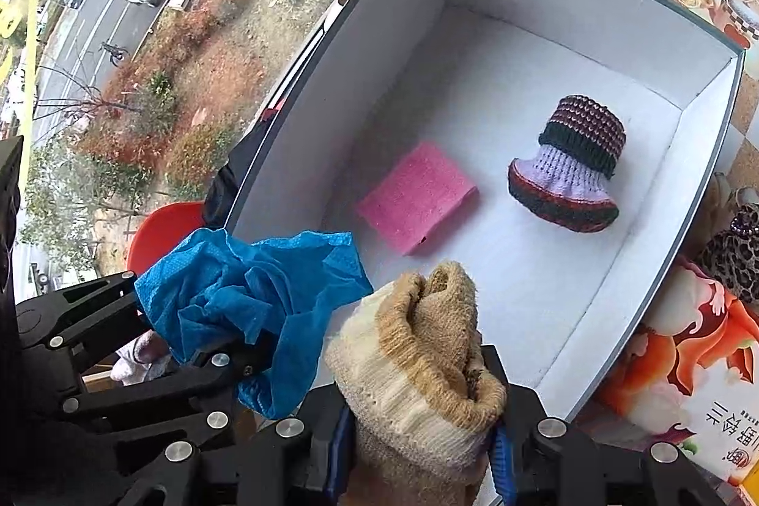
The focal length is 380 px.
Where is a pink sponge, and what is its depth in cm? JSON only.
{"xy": [425, 187], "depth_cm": 24.0}
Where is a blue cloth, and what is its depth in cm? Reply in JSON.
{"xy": [219, 286], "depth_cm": 13.3}
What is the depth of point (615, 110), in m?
0.220
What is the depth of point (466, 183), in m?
0.235
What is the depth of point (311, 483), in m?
0.063
